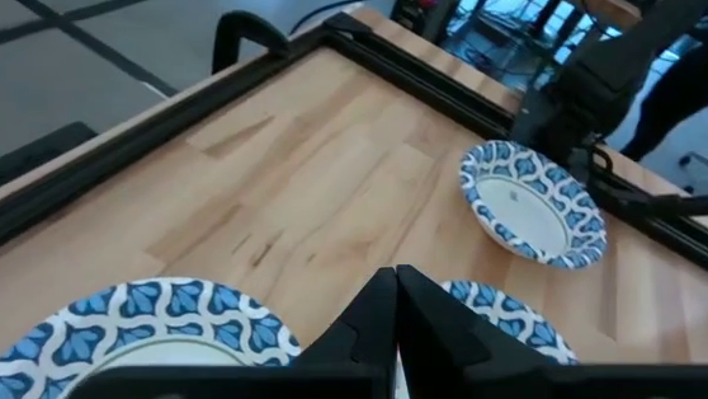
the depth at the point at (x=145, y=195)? In camera coordinates, the point at (x=145, y=195) has a depth of 35.4 centimeters.
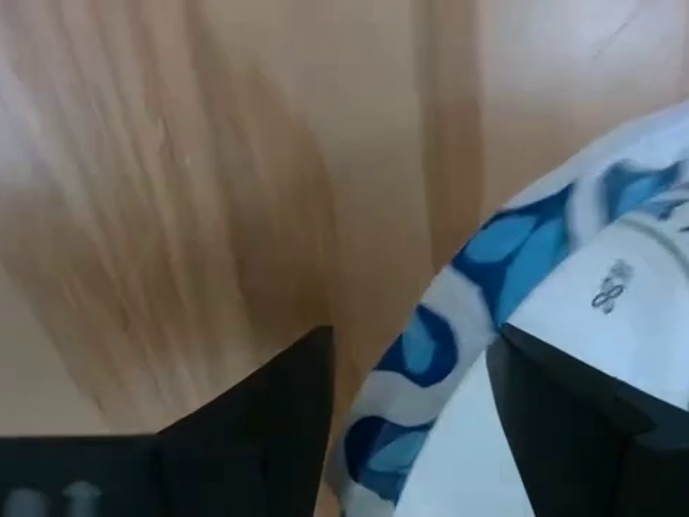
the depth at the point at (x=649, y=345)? In camera coordinates, the point at (x=649, y=345) has a depth of 13.3 centimeters.
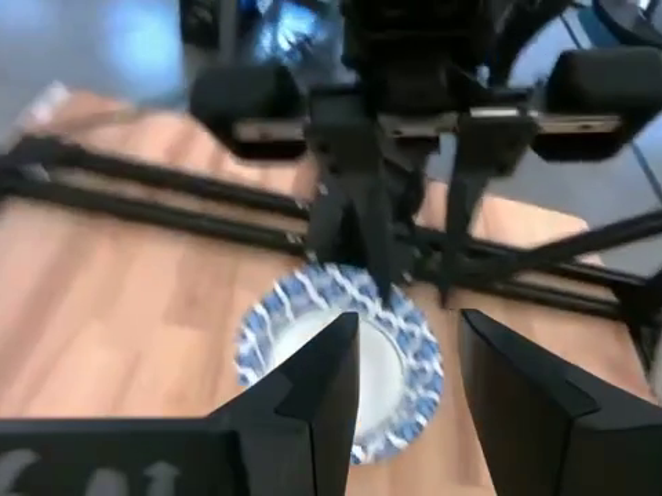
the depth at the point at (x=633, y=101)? In camera coordinates, the point at (x=633, y=101) has a depth of 15.7 centimeters.
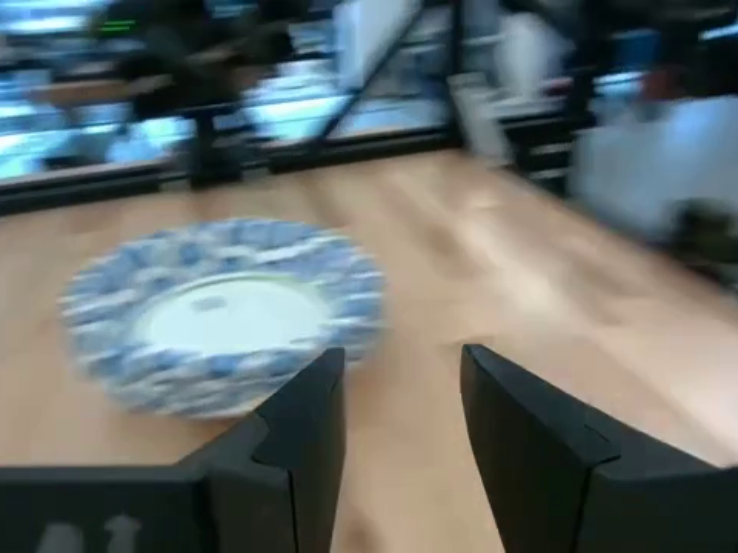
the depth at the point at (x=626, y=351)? In camera coordinates, the point at (x=626, y=351) has a depth of 33.1 centimeters.
